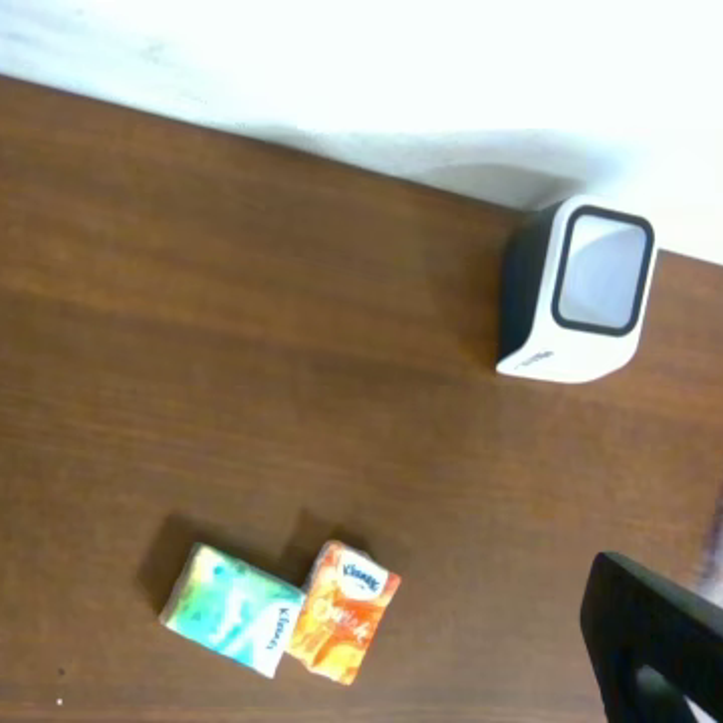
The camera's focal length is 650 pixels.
* **the orange tissue pack at (352, 585) - width:** 5 cm
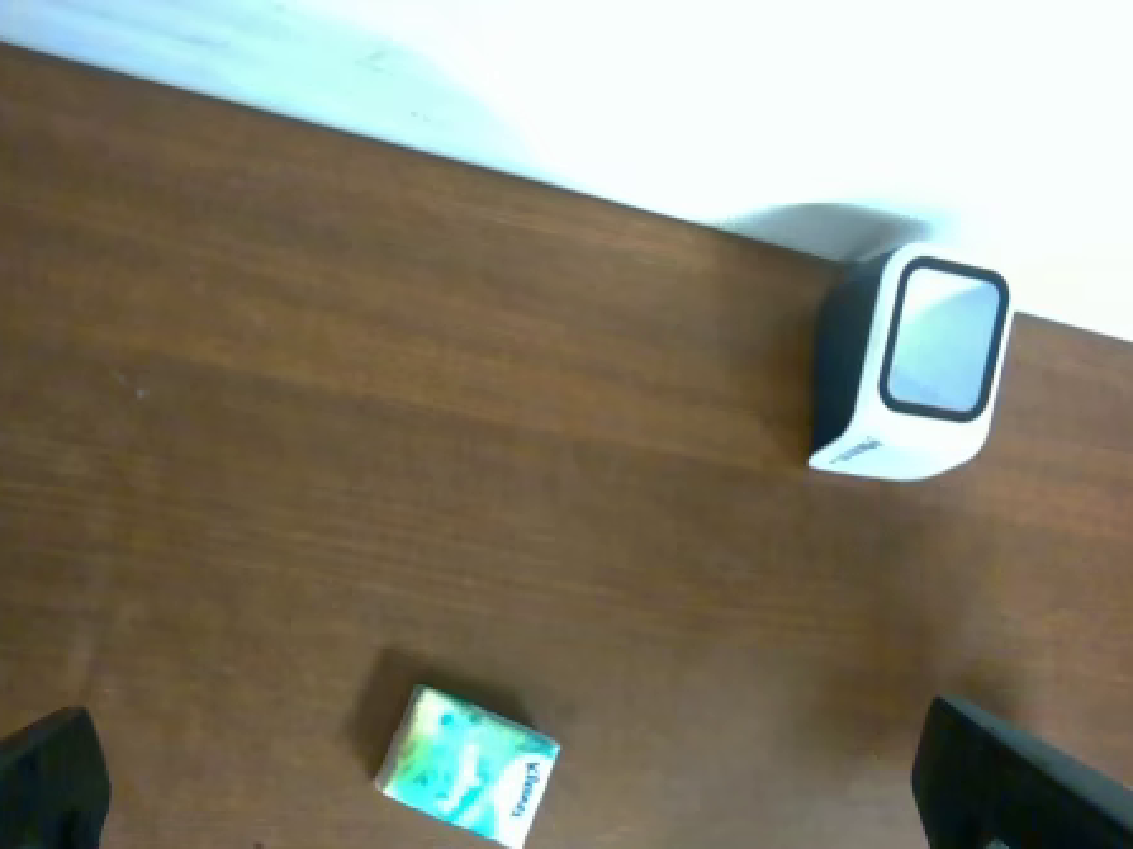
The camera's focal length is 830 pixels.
* **the small green box at (467, 771) - width:** 5 cm
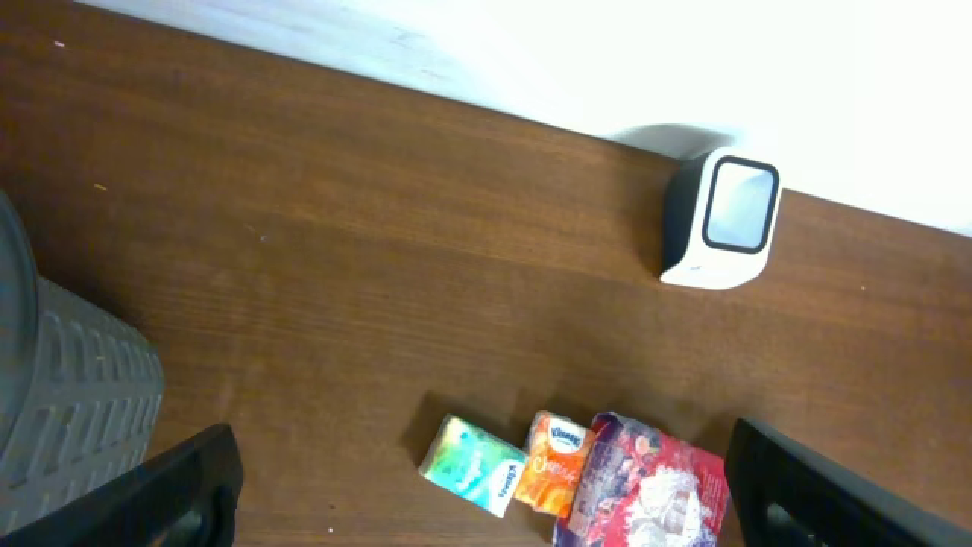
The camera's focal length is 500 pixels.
* **the orange pack at (558, 442) - width:** 5 cm
